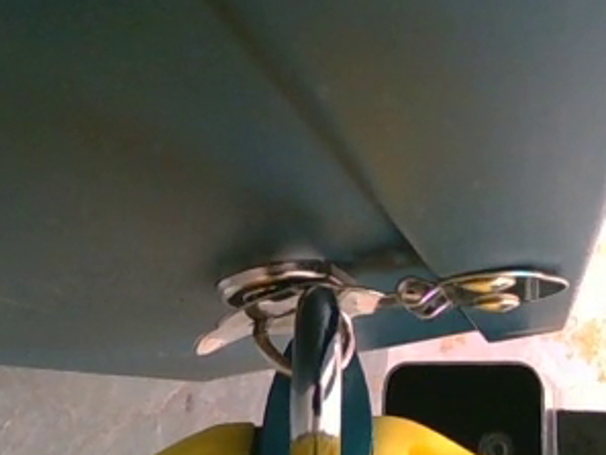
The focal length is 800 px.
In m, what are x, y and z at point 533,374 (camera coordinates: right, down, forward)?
(0.057, 0.036, 0.202)

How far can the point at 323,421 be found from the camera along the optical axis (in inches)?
2.81

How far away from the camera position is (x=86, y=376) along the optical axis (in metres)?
0.21

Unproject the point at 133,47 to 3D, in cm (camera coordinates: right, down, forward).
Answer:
(-1.0, -1.1, 4.7)

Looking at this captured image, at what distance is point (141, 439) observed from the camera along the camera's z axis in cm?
24.6

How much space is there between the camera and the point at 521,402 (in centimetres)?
20.1

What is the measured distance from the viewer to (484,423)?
204 mm

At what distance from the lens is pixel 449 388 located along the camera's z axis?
209 mm

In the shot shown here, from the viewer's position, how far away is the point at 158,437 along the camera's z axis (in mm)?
257

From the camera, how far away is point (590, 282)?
2.066 ft

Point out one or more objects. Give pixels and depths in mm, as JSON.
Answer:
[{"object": "padlock", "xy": [354, 435], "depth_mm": 75}]
